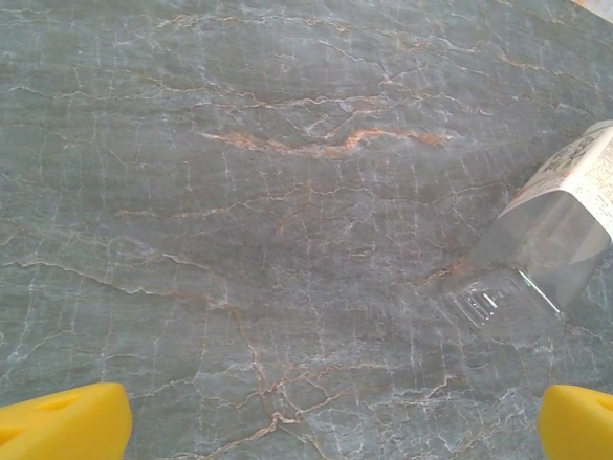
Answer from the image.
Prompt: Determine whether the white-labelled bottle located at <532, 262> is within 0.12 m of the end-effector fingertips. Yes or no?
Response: no

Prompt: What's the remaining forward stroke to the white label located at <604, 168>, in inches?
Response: 7.1

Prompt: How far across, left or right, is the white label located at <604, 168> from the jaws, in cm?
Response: right 16.5

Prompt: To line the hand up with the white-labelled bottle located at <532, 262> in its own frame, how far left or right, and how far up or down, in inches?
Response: right 4.1 and down 1.0

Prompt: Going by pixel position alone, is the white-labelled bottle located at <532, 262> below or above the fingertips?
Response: above

